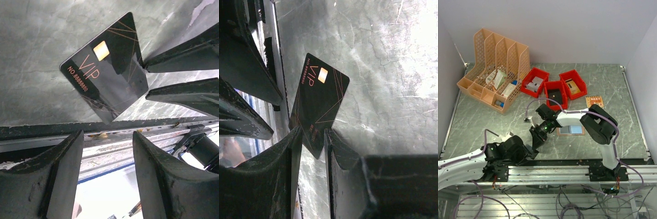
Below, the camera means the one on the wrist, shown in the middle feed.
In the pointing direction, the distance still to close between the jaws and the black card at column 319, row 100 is 2.3 centimeters.
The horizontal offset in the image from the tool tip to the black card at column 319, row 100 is 0.2 centimeters to the right.
